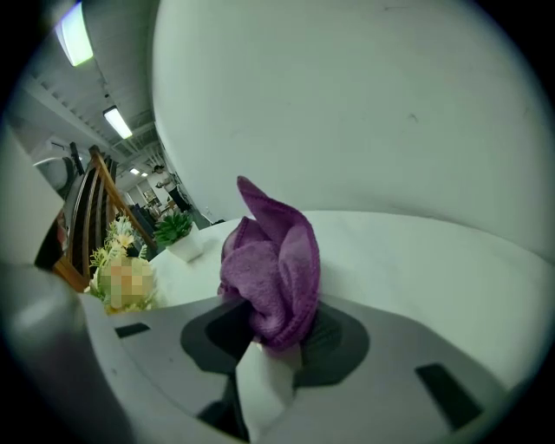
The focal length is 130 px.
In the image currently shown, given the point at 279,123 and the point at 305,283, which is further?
the point at 279,123

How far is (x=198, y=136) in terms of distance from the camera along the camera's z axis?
20.65 inches

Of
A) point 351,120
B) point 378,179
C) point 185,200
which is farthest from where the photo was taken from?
point 185,200

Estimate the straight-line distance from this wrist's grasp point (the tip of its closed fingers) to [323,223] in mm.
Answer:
116

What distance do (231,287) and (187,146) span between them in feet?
3.49

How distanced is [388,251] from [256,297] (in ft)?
0.44

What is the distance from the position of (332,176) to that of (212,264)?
247 millimetres

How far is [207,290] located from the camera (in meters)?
0.14

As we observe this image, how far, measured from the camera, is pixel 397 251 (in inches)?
4.28

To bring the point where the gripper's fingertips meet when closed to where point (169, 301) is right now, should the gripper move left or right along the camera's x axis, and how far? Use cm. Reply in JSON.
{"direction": "left", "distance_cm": 15.0}

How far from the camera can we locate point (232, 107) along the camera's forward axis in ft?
0.88

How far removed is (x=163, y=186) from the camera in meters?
3.10

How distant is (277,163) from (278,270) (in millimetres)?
268

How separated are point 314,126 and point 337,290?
234 millimetres

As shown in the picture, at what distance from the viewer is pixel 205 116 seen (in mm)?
378

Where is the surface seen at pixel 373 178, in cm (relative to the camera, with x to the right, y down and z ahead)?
(14.2, -6.9, 16.8)

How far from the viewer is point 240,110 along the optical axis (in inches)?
10.23

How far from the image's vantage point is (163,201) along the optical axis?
3.33 meters

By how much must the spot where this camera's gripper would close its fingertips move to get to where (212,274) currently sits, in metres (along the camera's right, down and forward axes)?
(-0.085, 0.017, 0.056)

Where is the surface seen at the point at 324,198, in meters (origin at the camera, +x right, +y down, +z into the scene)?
(0.092, -0.052, 0.256)

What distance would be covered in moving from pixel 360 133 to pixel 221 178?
2.016 ft

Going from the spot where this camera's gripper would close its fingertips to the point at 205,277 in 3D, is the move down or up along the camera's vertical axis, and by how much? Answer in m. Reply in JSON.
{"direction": "down", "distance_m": 0.021}

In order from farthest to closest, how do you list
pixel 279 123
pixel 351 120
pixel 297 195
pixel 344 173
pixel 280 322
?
pixel 297 195, pixel 279 123, pixel 344 173, pixel 351 120, pixel 280 322

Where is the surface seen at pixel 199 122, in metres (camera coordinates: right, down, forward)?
(-0.354, -0.445, 0.437)

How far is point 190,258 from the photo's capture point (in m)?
0.20

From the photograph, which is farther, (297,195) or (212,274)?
(297,195)
